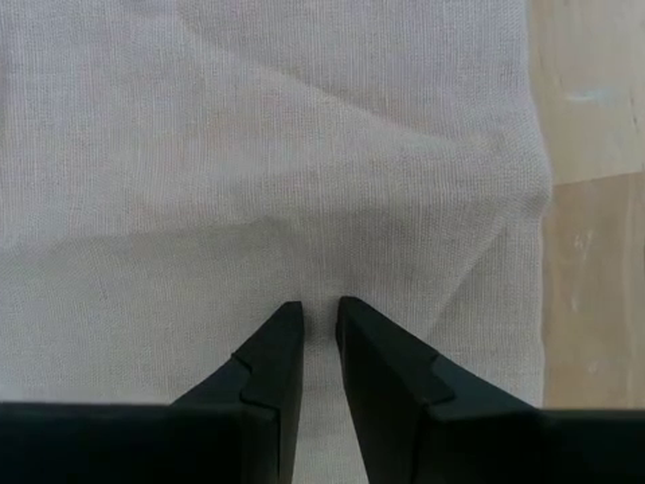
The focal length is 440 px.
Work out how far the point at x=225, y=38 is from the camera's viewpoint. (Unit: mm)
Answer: about 100 mm
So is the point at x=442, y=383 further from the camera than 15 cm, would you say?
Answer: no
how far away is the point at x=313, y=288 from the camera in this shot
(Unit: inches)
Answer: about 4.1 in
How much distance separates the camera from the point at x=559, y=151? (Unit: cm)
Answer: about 10.5 cm
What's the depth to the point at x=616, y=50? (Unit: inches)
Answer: about 4.1 in
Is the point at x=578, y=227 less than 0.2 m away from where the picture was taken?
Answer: yes
